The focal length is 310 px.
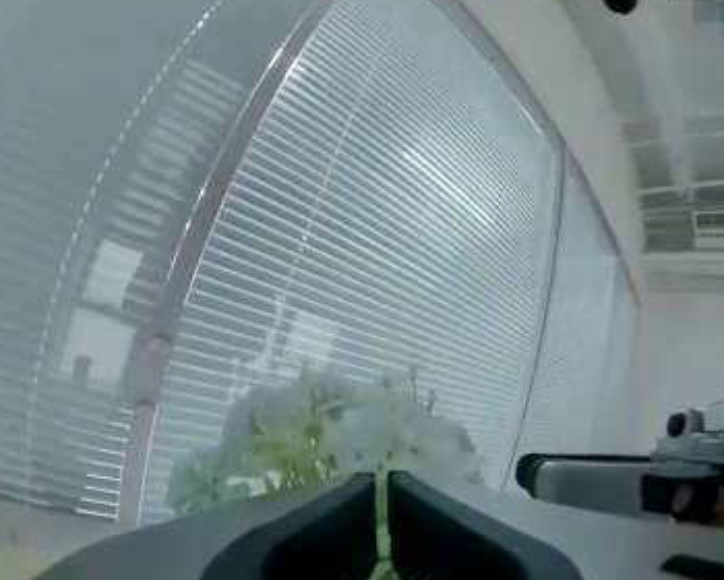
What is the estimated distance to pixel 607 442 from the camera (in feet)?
5.953

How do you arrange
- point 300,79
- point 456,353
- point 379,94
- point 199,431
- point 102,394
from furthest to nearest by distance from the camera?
point 456,353 → point 379,94 → point 300,79 → point 199,431 → point 102,394

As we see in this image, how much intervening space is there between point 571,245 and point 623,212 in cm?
124.8

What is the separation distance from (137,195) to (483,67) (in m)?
1.077

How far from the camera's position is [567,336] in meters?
1.219

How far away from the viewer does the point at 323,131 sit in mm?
583

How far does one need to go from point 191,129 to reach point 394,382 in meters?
0.606

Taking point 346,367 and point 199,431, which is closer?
point 199,431

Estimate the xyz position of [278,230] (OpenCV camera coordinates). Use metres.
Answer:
(-0.143, -0.102, 0.530)

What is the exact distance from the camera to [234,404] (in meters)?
0.470

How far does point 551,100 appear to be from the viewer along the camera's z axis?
1.191 metres

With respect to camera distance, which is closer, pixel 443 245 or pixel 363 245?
pixel 363 245

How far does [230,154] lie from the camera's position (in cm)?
48.3

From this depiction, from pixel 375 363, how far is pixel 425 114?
0.622 metres

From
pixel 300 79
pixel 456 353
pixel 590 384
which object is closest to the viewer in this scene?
pixel 300 79

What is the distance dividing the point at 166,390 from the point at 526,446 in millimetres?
1199

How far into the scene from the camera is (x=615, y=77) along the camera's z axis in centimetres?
170.7

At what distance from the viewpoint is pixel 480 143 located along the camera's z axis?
2.867 ft

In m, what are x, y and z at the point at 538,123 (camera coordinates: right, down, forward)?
(0.710, -0.709, 1.117)

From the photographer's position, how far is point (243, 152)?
495mm

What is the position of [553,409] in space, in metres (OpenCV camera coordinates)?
(0.831, 0.503, 1.145)

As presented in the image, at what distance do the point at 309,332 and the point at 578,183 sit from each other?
5.011ft
